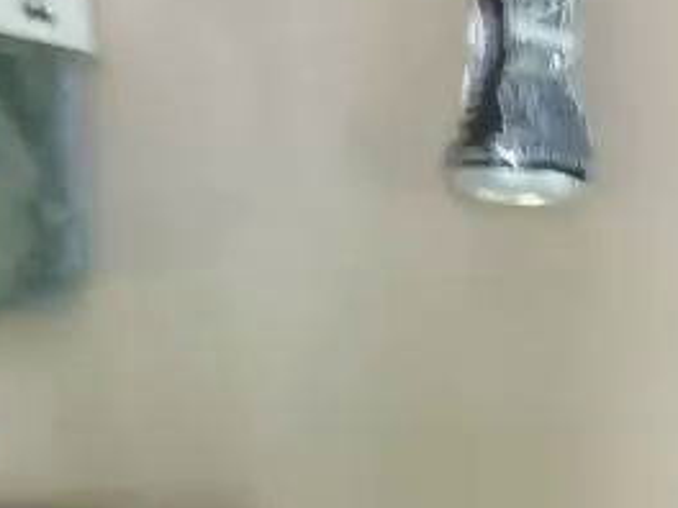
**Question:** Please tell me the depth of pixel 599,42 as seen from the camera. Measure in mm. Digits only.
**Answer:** 365

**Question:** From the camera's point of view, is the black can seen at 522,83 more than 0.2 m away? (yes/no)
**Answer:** Yes.

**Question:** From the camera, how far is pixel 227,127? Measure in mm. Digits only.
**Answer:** 360

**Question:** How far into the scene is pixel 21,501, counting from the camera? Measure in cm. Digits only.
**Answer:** 35.7

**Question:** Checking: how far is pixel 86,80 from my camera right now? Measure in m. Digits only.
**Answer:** 0.358

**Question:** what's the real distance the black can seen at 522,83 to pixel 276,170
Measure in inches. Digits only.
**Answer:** 4.0

